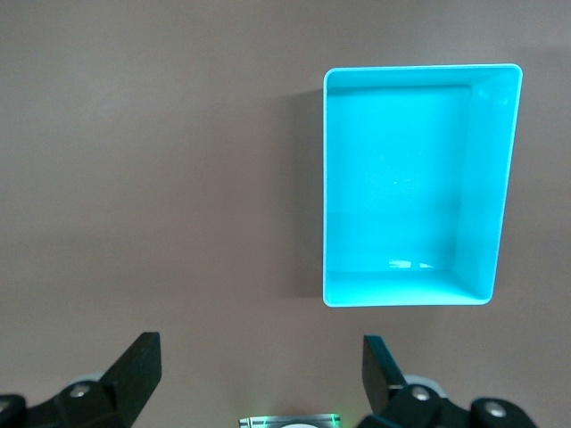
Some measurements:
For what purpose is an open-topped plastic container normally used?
Holding or storing items.
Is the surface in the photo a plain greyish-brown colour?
Yes, it is.
Is the bin located at (486, 177) nearer than 200 millimeters to the camera or not?
no
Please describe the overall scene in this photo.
A bright blue, rectangular open container rests on a plain greyish-brown surface, in the upper right of the view. Two black gripper fingers with visible metal screws extend in from the bottom edge. Part of a device with green-tinted edges is visible between them at the bottom.
distance from camera to the spot at (241, 190) in mm? A rough figure will do.
Roughly 563 millimeters.
